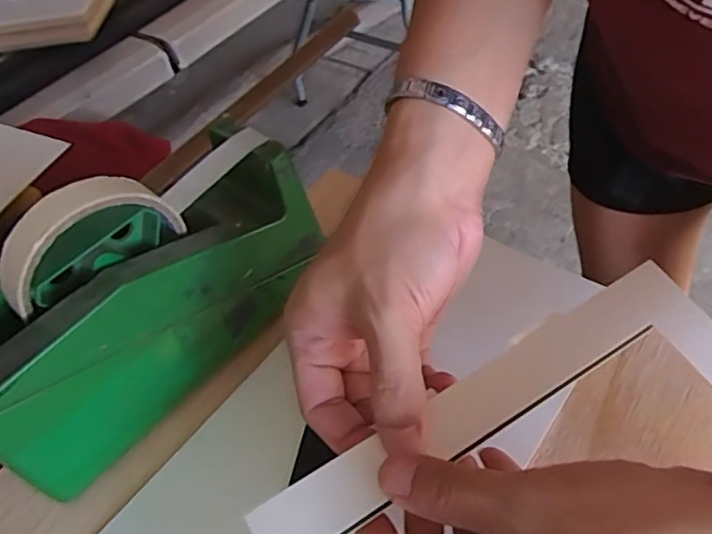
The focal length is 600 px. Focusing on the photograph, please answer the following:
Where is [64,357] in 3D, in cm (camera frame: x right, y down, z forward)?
(-12.7, 4.0, 27.1)

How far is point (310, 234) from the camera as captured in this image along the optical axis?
36.6 cm

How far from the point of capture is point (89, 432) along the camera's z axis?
0.297m

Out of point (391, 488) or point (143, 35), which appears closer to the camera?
point (391, 488)

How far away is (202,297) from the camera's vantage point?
317mm

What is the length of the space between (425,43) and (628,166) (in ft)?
0.936

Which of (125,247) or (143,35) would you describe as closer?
(125,247)

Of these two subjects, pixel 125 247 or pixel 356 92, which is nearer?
pixel 125 247

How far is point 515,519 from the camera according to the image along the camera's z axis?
187 mm

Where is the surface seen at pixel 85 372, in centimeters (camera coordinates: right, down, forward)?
(-12.3, 4.8, 28.2)

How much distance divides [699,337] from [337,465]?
0.173 metres

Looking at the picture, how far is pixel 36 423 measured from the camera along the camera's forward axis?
27.4 centimetres

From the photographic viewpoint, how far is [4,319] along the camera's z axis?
0.294 metres

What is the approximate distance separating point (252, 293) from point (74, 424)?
0.108 meters

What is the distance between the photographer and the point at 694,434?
0.943 ft

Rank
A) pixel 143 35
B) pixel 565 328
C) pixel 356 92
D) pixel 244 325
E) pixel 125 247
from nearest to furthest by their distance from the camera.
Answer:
1. pixel 565 328
2. pixel 125 247
3. pixel 244 325
4. pixel 143 35
5. pixel 356 92

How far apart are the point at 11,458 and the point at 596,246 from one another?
50.4 cm

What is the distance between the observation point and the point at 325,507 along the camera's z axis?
9.39 inches

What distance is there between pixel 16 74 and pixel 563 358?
628mm

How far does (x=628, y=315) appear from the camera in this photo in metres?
0.277

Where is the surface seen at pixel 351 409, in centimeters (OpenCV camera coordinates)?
(-0.2, 6.3, 26.7)

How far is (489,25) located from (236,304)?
0.631 ft

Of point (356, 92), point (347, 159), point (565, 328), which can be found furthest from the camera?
point (356, 92)
